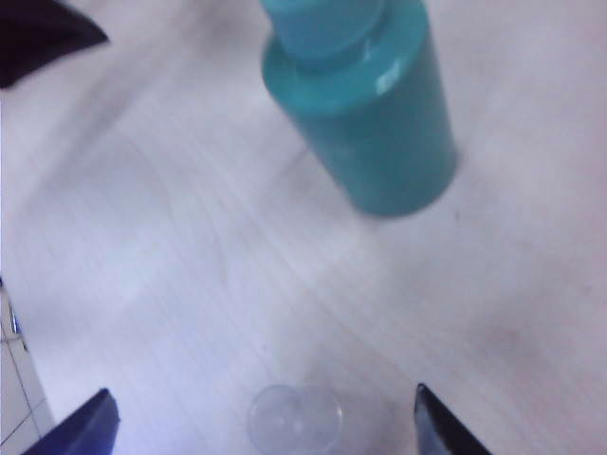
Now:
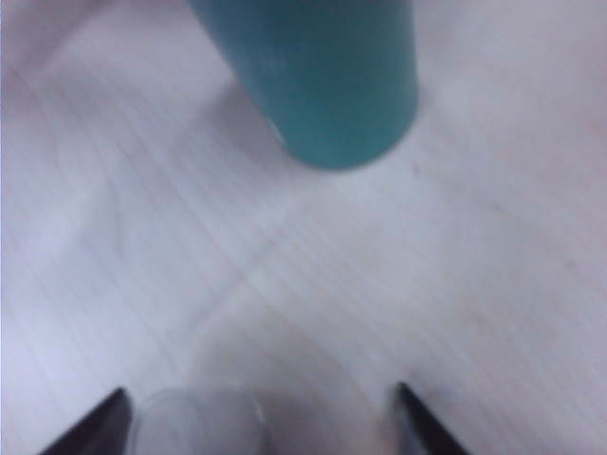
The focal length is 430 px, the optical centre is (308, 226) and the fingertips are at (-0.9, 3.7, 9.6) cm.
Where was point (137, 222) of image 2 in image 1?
[234, 257]
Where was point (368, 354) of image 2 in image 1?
[422, 362]
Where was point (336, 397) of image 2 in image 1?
[398, 396]
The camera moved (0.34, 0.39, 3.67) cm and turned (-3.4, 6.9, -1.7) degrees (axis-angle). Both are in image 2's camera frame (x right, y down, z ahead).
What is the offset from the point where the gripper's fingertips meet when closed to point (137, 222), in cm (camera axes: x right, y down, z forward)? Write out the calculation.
Same point in image 1: (234, 257)
Lens distortion: small
Without the rotation = (234, 257) rotated by (3.4, -6.9, 1.7) degrees = (179, 229)
Disparity in x = 179 - 137 = 42 px
Pixels from centre = 179 - 308 = -129 px
Depth = (focal length · move right - pixels from centre · move ahead) / disparity = (430 · 0.34 - (-129) · 3.67) / 42 = (146.2 - (-473.43)) / 42 = 619.63 / 42 = 14.8 cm
Right of the camera = (x - centre x) · depth / focal length = (137 - 308) · 14.8 / 430 = -5.9 cm
Down from the camera = (y - centre y) · depth / focal length = (222 - 226) · 14.8 / 430 = -0.1 cm
From the fingertips = (right, down, depth) - fingertips = (-5.9, -0.1, 14.8) - (-0.9, 3.7, 9.6) = (-5.0, -3.8, 5.2) cm
Would closing now pinch that exact spot? no
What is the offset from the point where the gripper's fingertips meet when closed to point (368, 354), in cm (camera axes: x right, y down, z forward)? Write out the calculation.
Same point in image 1: (422, 362)
Lens distortion: small, but there's too little parallax to triangulate reliably
Depth by eye ≈ 11.2 cm
Right of the camera = (x - centre x) · depth / focal length = (368 - 308) · 11.2 / 430 = 1.6 cm
Down from the camera = (y - centre y) · depth / focal length = (354 - 226) · 11.2 / 430 = 3.3 cm
From the fingertips = (right, down, depth) - fingertips = (1.6, 3.3, 11.2) - (-0.9, 3.7, 9.6) = (2.5, -0.4, 1.6) cm
Would closing now pinch that exact spot? no
